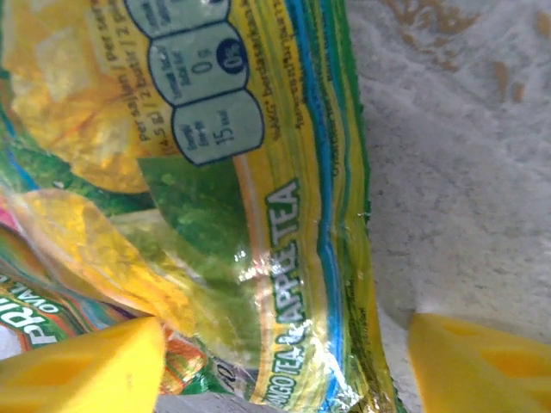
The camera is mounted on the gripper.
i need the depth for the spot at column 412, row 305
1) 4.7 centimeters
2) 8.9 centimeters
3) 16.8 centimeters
2)

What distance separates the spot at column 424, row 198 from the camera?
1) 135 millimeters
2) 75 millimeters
2)

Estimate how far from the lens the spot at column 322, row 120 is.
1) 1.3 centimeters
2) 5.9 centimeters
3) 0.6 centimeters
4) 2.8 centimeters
2)

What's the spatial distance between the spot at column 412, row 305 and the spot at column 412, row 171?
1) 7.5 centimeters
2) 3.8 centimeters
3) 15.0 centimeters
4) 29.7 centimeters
2)

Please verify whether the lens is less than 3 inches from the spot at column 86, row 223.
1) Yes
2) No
1)

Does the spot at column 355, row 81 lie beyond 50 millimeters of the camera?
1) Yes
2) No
1)

